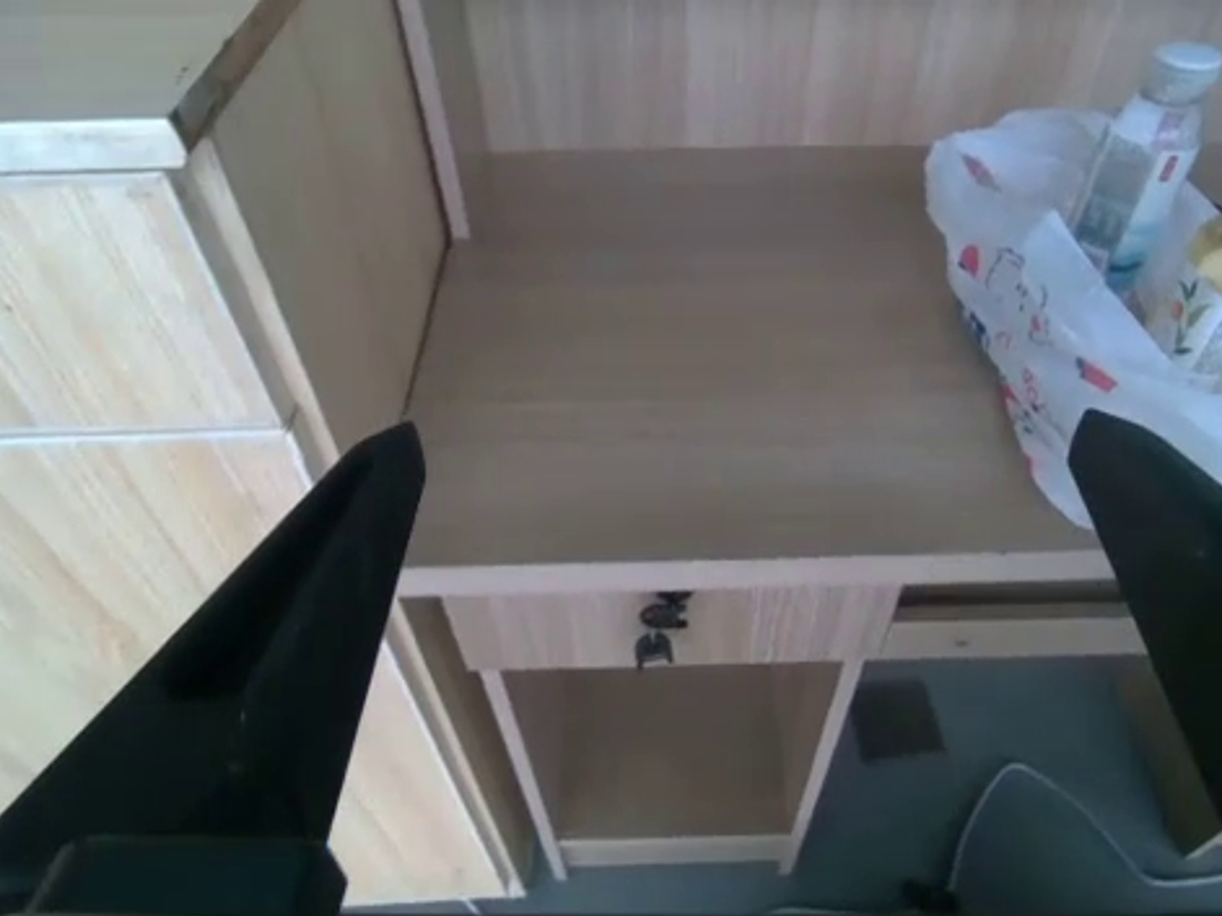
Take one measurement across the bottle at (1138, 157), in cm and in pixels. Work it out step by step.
Real size ≈ 5.4 cm
Edges: (1100, 140), (1183, 178)
Apparent size = sqrt((1183 - 1100)^2 + (178 - 140)^2) = 91 px
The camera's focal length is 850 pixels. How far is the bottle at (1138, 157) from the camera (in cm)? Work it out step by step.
Distance from the camera = focal length * real size / apparent size = 850 * 5.4 / 91 = 50.4 cm
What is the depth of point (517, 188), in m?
0.731
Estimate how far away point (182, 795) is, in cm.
7.2
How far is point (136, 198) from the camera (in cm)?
31.4
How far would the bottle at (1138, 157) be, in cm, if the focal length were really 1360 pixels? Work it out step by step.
Distance from the camera = focal length * real size / apparent size = 1360 * 5.4 / 91 = 80.7 cm
